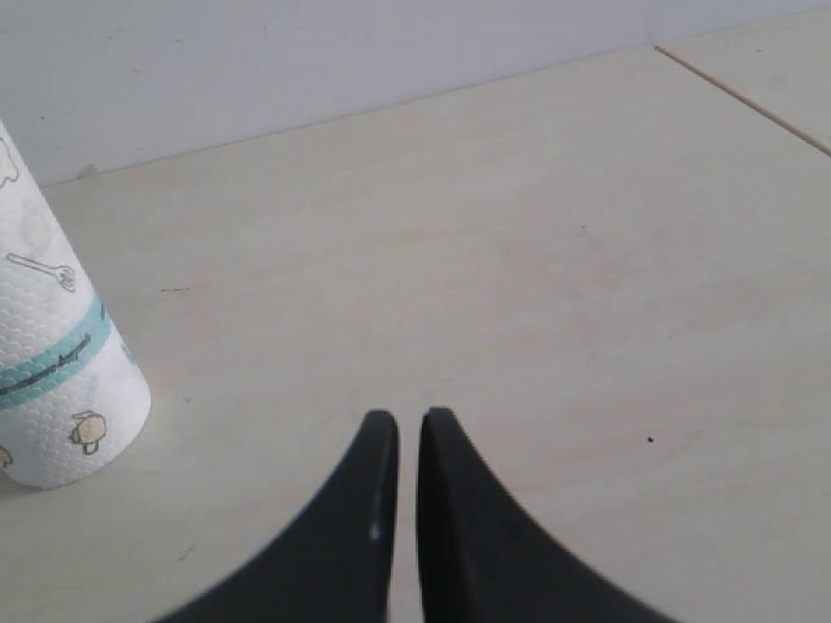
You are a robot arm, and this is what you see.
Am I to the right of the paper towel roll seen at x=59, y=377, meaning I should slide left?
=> yes
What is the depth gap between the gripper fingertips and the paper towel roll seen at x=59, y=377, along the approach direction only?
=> 7.1 inches
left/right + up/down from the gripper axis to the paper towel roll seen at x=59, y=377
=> 6.7 inches left, 3.2 inches down
